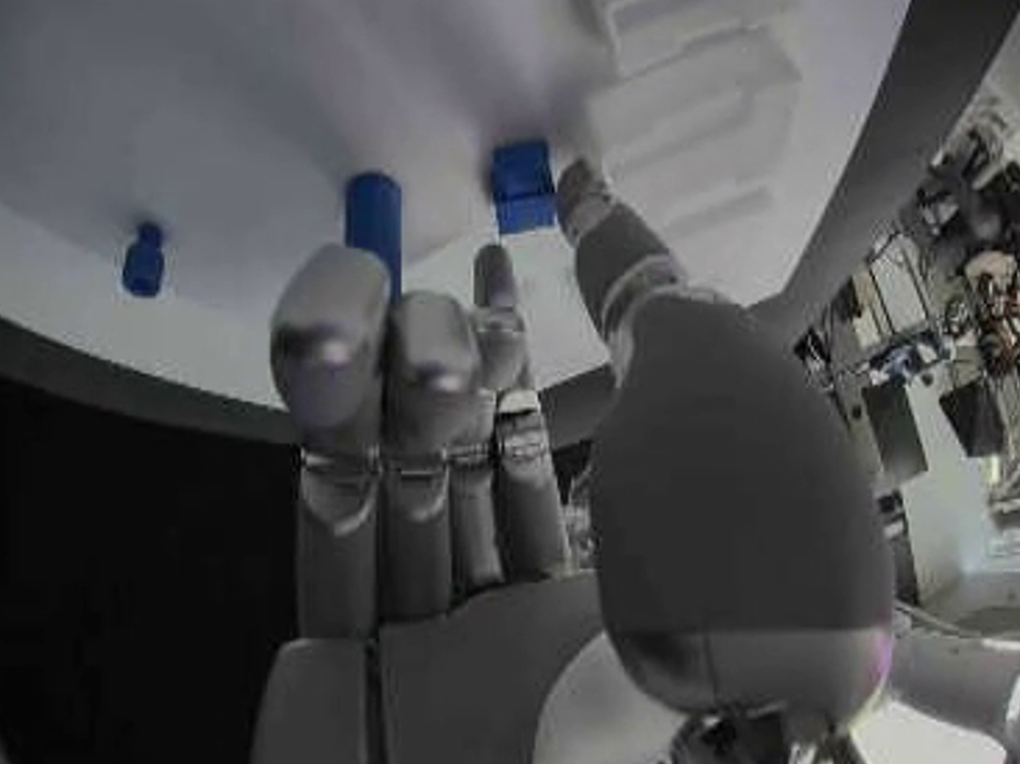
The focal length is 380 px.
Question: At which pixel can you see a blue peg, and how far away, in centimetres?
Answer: [372, 204], 9.0 cm

